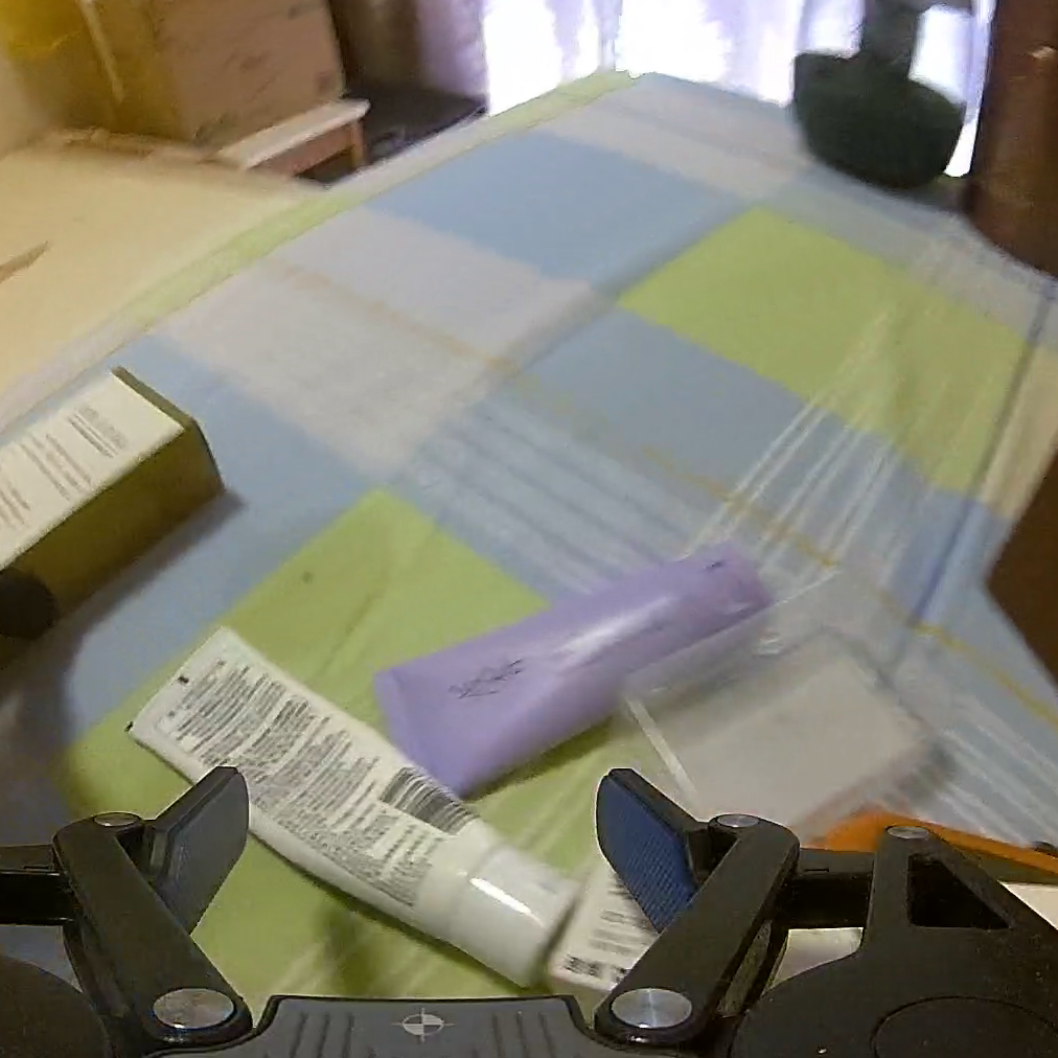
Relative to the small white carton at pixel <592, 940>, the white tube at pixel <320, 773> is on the left in the image.
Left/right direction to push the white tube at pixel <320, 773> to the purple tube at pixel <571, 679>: right.
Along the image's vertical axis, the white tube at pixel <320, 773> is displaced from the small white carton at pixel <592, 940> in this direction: up.
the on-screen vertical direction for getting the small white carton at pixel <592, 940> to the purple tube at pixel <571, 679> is up
